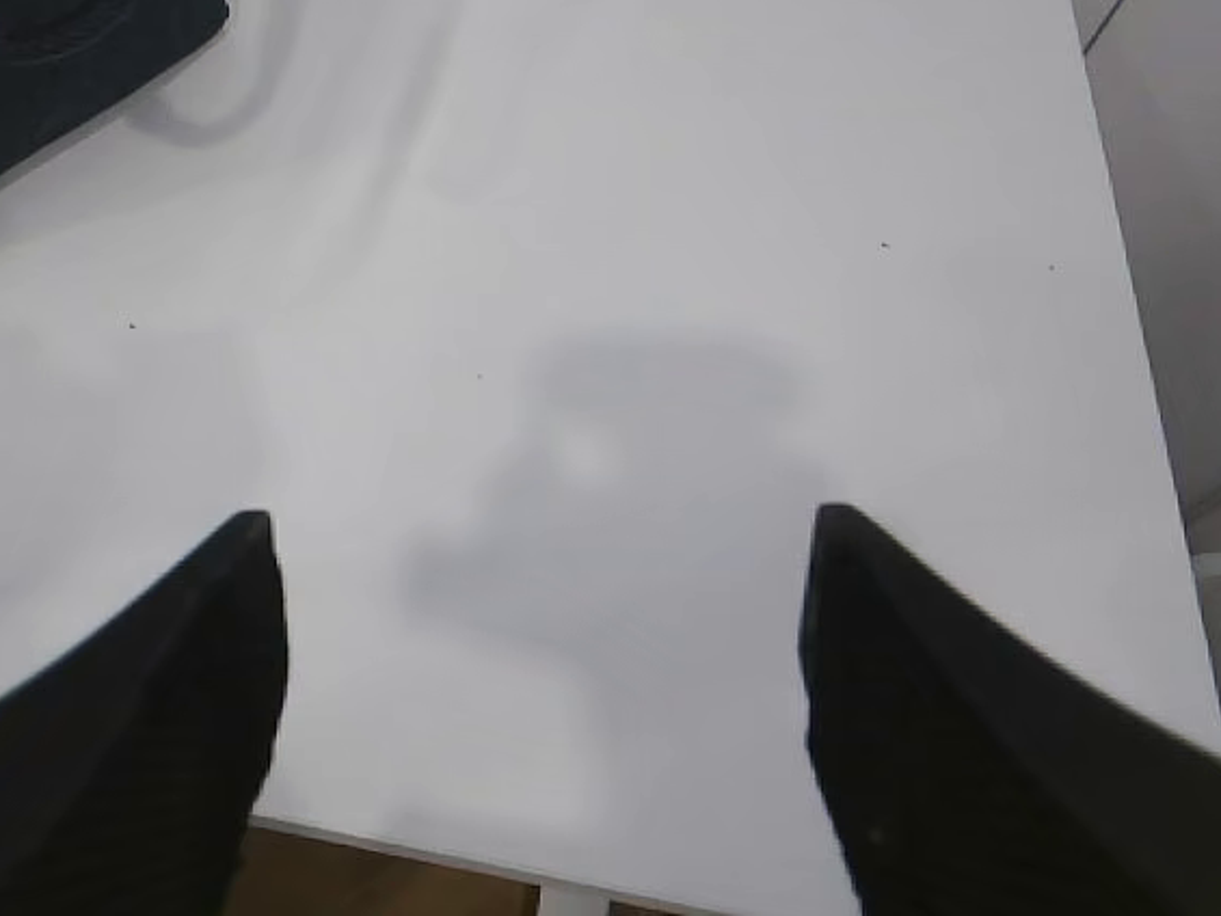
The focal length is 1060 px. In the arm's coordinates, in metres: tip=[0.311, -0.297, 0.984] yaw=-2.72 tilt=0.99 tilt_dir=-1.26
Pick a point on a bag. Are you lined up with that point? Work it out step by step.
Bag: pixel (9, 7)
Spot straight below the gripper: (406, 850)
Gap right in the image ≈ -0.145 m
Gap up in the image ≈ 0.239 m
Image right, in the arm's axes = (cos(yaw), sin(yaw)) = (cos(-2.72), sin(-2.72)) = (-0.912, -0.409)
Image up, in the arm's axes = (-sin(yaw), cos(yaw)) = (0.409, -0.912)
Move = gap right · image right + gap up · image up = -0.145 · (-0.912, -0.409) + 0.239 · (0.409, -0.912) = (0.230, -0.159) m
Goal = tip + move = (0.311, -0.297) + (0.230, -0.159) = (0.541, -0.456) m
Distance to move = √(0.230² + (-0.159)²) = 0.280 m
Lined up (within 0.02 m)? 0.280 ≥ 0.02, so no
